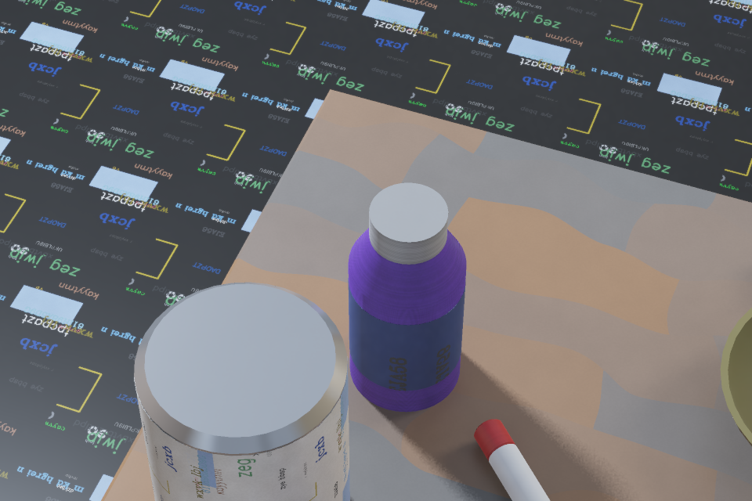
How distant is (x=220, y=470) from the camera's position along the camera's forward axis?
23.75 inches

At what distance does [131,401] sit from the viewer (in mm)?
1601

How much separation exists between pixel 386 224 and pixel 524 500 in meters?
0.122

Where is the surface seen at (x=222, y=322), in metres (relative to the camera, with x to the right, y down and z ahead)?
(-0.054, 0.025, 0.626)

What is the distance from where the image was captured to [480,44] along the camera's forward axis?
190.2 centimetres

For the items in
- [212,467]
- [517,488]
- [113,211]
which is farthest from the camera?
[113,211]

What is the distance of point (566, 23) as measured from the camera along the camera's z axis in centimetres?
192.4

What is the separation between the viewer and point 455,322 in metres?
0.706

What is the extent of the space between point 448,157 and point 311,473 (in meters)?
0.246

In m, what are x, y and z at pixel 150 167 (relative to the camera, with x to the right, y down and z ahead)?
(-0.226, -0.083, 1.785)

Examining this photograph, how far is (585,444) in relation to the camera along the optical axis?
0.725m

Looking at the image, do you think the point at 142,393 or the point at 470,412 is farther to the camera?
the point at 470,412

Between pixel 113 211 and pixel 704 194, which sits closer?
pixel 704 194

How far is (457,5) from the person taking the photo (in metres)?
1.942

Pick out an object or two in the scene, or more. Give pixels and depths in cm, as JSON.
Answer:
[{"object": "bottle", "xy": [406, 300], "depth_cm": 68.2}]

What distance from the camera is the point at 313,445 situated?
0.610 metres

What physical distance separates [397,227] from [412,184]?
0.89 inches

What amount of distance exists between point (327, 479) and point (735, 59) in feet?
4.413
